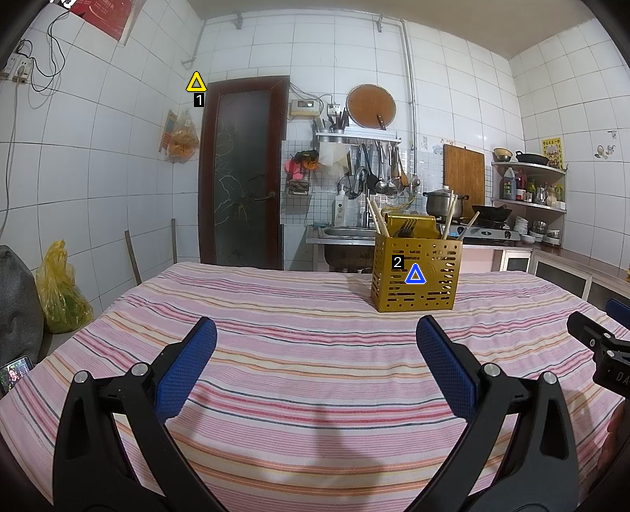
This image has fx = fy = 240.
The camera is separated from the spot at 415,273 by 1.3 feet.
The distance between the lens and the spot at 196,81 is 4.7 feet.
